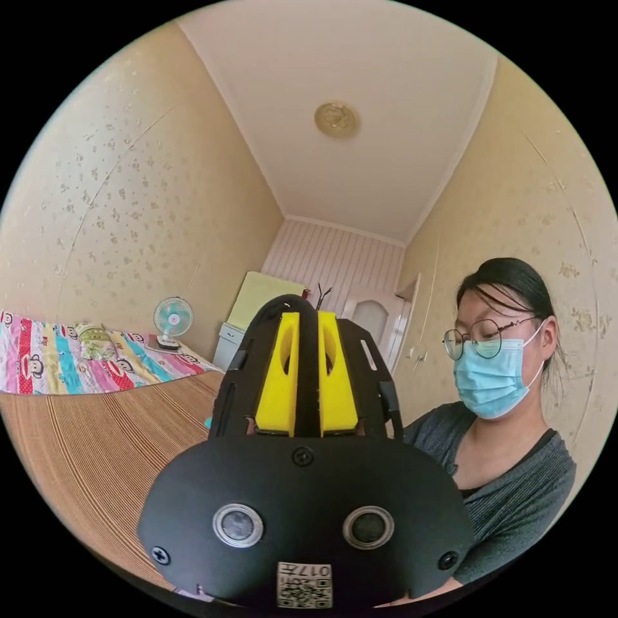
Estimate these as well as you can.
Q1. Find the depth of the surface at 390,265. Answer in centimetres. Number only.
A1. 265

Q2. Is the separation between the surface at 181,246 and the camera under 300 cm? True or false?
A2. True.

Q3. Give me the depth of the surface at 299,275. Answer in centimetres. Number only.
A3. 276

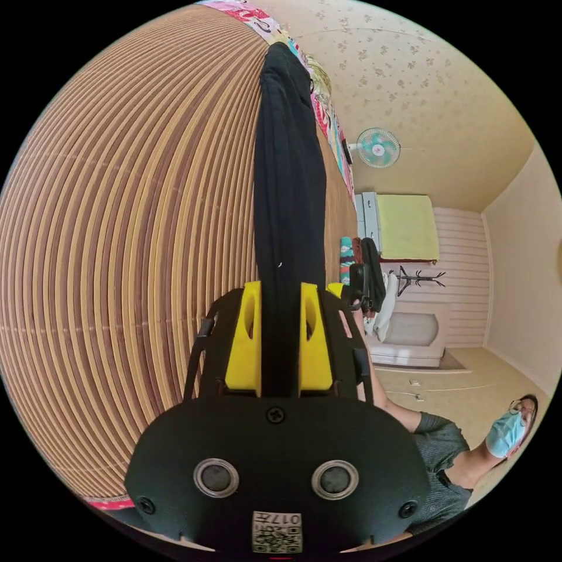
Q4. Find the depth of the surface at 398,268. Answer in centimetres. Number only.
A4. 191

Q5. Is the separation between the surface at 418,339 and the camera under 100 cm? True or false?
A5. False.

Q6. Give me the depth of the surface at 384,239. Answer in centimetres. Number only.
A6. 177

